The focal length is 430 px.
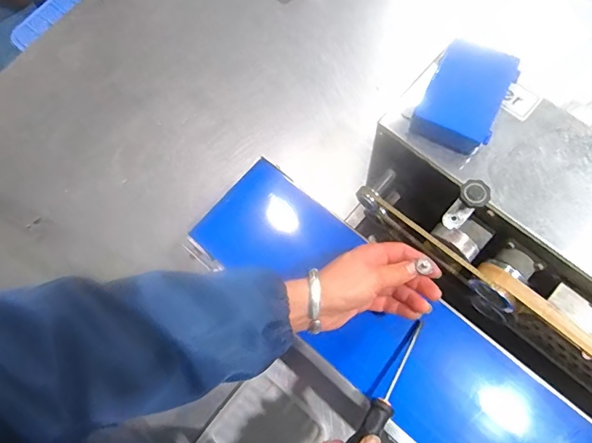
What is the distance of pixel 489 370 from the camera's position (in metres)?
0.470

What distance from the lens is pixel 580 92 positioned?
80.3 cm

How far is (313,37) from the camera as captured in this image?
2.621ft

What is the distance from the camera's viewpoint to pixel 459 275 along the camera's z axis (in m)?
0.462

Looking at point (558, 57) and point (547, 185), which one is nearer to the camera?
point (547, 185)

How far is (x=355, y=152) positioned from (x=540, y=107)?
12.87 inches

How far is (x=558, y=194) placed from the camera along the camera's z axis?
40.8 centimetres

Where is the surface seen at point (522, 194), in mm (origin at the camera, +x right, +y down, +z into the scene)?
(215, -26, 409)

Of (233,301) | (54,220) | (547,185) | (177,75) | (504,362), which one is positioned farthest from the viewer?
(177,75)

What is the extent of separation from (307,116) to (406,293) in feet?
1.378

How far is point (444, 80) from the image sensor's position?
1.375 feet

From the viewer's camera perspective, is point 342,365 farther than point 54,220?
No

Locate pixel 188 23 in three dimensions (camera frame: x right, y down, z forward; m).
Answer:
(-0.209, -0.384, 0.834)

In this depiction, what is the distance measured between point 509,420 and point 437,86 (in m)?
0.352

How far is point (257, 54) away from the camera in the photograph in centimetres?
79.3

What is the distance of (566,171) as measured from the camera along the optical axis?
1.359 ft

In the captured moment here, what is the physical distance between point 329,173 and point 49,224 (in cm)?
47.1

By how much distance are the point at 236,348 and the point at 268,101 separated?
52.2 cm

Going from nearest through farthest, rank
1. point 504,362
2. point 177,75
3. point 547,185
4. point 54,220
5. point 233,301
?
point 233,301 → point 547,185 → point 504,362 → point 54,220 → point 177,75

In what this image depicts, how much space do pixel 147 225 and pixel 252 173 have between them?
0.831 ft

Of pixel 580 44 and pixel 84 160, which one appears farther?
pixel 580 44

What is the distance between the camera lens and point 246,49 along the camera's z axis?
0.800 meters

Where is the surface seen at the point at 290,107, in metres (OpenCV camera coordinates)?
(-0.010, -0.199, 0.752)
